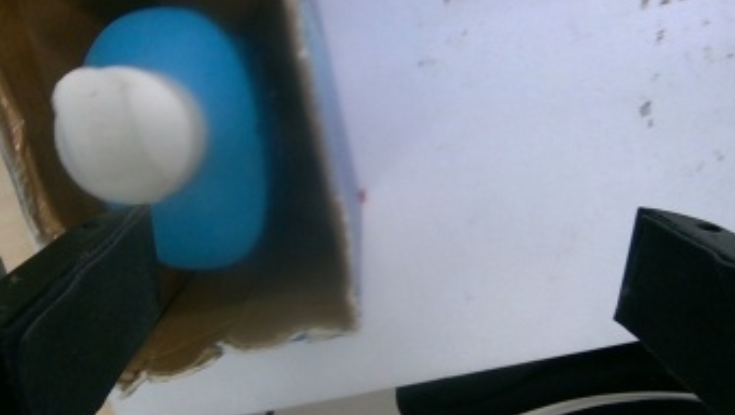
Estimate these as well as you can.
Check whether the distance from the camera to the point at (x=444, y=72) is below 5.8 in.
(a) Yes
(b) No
(b)
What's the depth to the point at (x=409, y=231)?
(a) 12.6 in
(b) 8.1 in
(a)
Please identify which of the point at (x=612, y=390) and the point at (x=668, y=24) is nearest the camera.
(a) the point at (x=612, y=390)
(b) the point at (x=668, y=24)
(b)
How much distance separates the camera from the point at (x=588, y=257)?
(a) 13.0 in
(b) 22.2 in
(a)
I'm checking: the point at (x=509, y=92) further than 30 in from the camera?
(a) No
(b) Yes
(a)
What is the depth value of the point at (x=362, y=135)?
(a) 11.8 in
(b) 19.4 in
(a)
